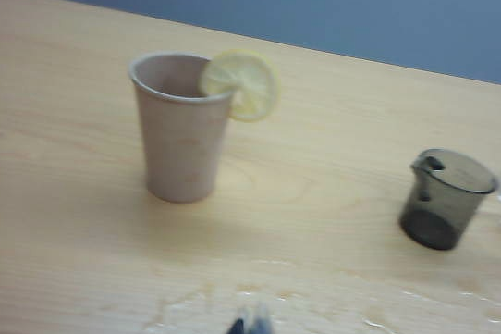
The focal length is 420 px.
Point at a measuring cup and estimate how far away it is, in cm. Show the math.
Pixel: (433, 223)
Edge pixels: (410, 237), (467, 157)
Apparent size = √((467 - 410)² + (237 - 157)²) = 98 px
Real size ≈ 8.0 cm
Distance from the camera = focal length · real size / apparent size = 420 · 8.0 / 98 = 34.3 cm
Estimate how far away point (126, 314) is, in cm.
23.8
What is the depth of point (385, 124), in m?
0.511
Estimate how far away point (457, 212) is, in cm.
31.1
